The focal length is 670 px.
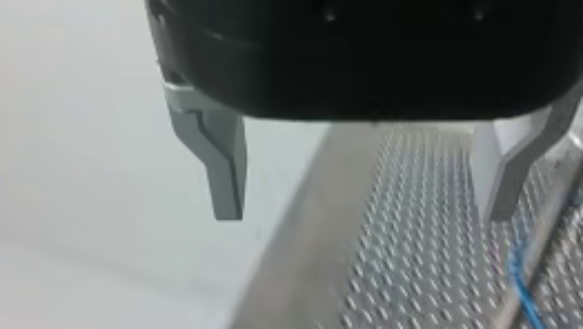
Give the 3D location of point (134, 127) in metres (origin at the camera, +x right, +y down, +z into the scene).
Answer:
(-0.317, -0.074, 1.378)

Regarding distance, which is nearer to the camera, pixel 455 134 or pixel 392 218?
pixel 392 218

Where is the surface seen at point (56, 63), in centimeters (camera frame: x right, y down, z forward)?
(-46.5, -20.1, 136.3)

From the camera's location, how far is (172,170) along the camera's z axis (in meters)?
1.396

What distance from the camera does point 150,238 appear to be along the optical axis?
1.473 meters

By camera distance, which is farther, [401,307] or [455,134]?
[455,134]

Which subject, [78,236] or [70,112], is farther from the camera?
[78,236]

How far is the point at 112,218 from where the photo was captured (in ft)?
4.837

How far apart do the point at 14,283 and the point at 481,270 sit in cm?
118.1

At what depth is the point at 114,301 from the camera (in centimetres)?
143.9

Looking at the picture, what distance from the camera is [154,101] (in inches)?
52.98

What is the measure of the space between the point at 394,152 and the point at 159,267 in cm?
94.5

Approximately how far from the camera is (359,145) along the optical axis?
2.183 feet

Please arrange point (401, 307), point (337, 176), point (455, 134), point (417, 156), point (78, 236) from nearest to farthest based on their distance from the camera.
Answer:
point (401, 307)
point (337, 176)
point (417, 156)
point (455, 134)
point (78, 236)

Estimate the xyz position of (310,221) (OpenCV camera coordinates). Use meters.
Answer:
(0.014, 0.042, 0.500)

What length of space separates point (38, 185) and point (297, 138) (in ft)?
1.940

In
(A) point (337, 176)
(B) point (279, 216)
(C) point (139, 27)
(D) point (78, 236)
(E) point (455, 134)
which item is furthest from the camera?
(D) point (78, 236)

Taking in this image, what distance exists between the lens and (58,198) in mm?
1484

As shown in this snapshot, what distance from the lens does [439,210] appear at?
0.569m

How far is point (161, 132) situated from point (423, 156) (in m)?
0.795

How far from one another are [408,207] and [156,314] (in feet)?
3.240

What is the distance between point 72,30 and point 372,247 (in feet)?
3.354

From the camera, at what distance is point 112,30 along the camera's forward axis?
1.308m
